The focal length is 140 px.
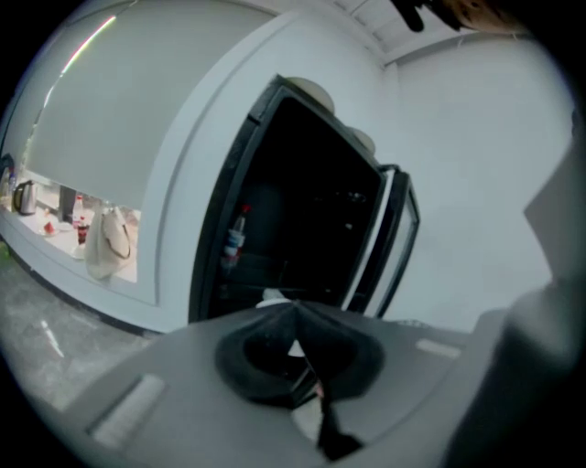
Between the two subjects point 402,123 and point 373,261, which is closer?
point 373,261

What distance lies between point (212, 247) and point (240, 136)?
0.514 ft

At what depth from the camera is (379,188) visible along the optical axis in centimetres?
33.0

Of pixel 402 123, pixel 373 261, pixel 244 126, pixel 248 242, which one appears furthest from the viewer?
pixel 402 123

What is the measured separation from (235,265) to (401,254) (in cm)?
67.4

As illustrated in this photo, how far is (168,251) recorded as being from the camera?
42.6 centimetres

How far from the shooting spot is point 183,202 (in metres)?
0.42

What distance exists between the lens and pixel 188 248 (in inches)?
18.12

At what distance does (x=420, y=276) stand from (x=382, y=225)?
0.42 m

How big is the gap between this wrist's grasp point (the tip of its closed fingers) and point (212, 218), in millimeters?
149

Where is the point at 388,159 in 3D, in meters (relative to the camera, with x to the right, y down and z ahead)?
(0.576, -0.463, 0.691)

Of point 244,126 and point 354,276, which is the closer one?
point 244,126

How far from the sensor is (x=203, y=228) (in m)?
0.16

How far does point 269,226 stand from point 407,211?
522mm

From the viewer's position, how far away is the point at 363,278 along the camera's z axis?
32.2 centimetres

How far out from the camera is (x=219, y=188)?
0.530 ft

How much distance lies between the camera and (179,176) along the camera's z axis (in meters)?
0.40

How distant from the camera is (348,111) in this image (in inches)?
24.68

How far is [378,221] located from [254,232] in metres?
0.41

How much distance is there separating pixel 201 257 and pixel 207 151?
476 millimetres

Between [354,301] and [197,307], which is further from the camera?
[354,301]

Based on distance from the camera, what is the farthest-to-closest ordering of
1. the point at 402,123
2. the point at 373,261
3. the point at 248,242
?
1. the point at 402,123
2. the point at 248,242
3. the point at 373,261

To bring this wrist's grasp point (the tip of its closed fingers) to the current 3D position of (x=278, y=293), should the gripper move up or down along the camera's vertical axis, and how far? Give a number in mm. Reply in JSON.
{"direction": "down", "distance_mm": 190}

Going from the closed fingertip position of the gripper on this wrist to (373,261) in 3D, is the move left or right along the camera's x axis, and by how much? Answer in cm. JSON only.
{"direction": "right", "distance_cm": 18.7}

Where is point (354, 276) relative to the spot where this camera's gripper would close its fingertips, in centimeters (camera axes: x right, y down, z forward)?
(15.0, 5.9, 22.9)

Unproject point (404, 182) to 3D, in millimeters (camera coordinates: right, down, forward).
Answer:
(280, -134, 287)

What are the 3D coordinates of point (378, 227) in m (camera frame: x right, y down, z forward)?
(0.225, -0.020, 0.338)
